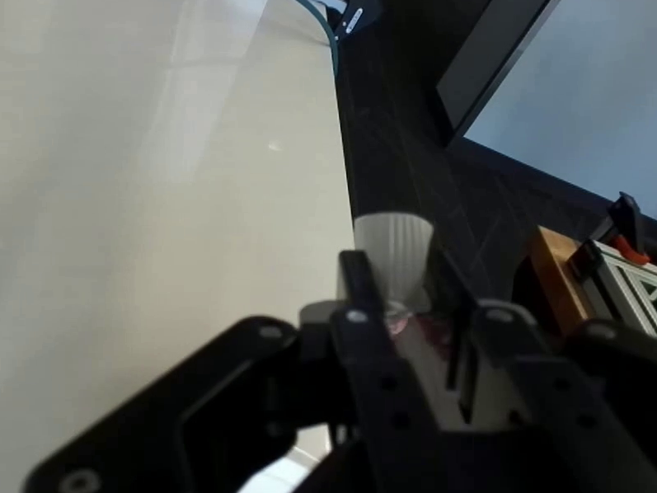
> In this picture, how far from the camera is the pale kitchen counter at column 78, row 207? (Unit: meters) Answer in a sentence.
The camera depth at the pale kitchen counter at column 78, row 207 is 0.386 m.
> How far away does the surface at column 469, row 73 sit from the point where this was shot? (Unit: meters) Answer in a sentence.
The distance from the camera to the surface at column 469, row 73 is 2.952 m.
> State how much farther from the camera the surface at column 611, row 241 is than the surface at column 448, row 278. (Unit: meters) Answer in a sentence.
In this image, the surface at column 611, row 241 is behind the surface at column 448, row 278 by roughly 0.587 m.
